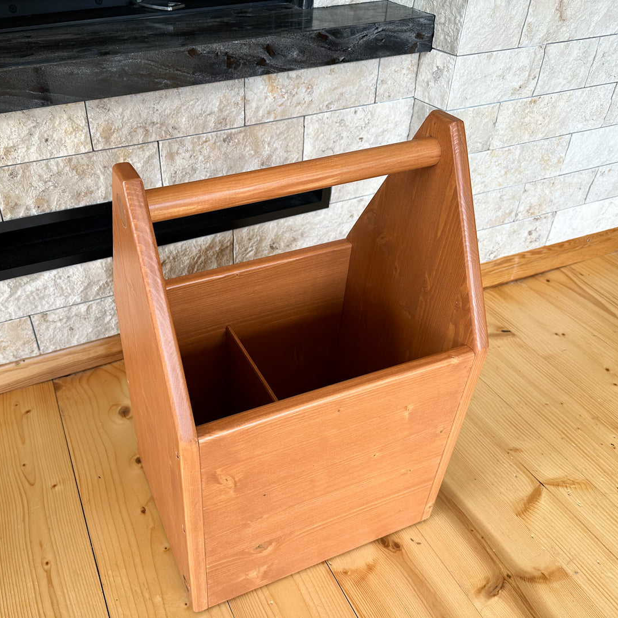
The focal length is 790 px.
[request] Can you estimate how long the round wooden handle at (290,179) is? Give it in cm. Tell me briefly.
[reply] It comes to about 26.4 centimeters.
[request] I'm curious how wide the round wooden handle at (290,179) is. Give it in cm. Tell me briefly.
[reply] Close to 2.7 centimeters.
[request] how big is the box side panel at (325,471) lengthwise
Give it in cm. Tell me briefly.
[reply] I'd guess 32.6 centimeters.
[request] In three-dimensional space, how far apart are the box side panel at (325,471) and the wooden baseboard trim at (114,347)? Give it in cm. Tell me briefly.
[reply] Estimated: 48.7 centimeters.
